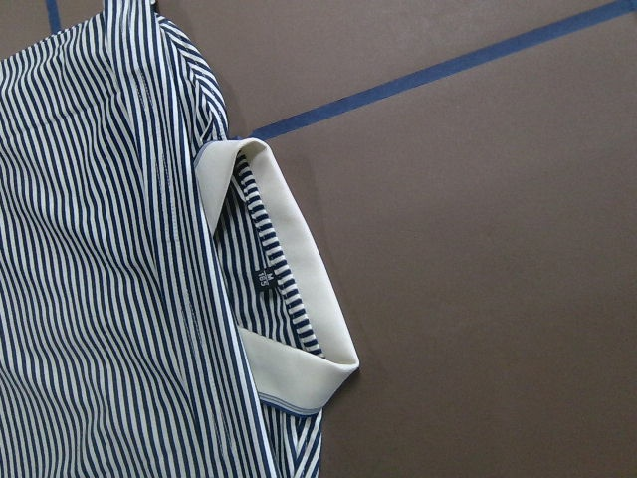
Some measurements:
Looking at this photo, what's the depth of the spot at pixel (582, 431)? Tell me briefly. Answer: The spot at pixel (582, 431) is at a depth of 10.1 inches.
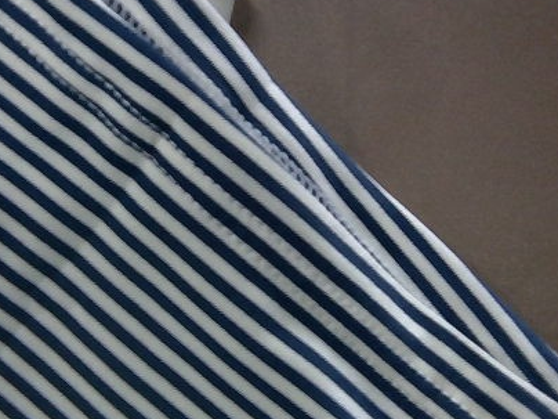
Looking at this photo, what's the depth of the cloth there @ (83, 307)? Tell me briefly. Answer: The cloth there @ (83, 307) is at a depth of 5.9 inches.
